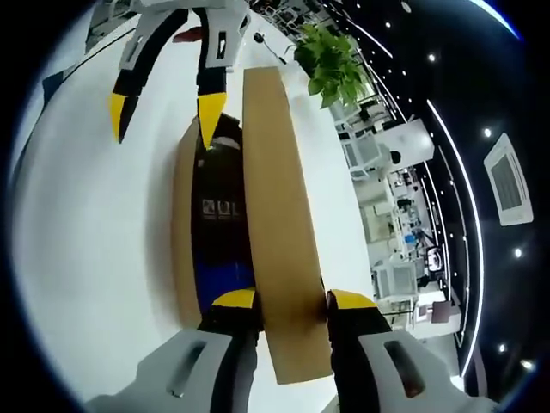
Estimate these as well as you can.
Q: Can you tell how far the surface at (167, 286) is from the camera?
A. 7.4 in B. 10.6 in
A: A
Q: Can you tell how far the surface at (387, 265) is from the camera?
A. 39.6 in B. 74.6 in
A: B
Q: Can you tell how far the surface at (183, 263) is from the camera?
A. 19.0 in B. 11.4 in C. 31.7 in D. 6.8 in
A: D
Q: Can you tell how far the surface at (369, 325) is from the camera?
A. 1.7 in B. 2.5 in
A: B
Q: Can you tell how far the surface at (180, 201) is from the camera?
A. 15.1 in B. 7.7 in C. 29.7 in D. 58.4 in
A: B
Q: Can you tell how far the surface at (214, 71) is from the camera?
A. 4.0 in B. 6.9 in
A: A
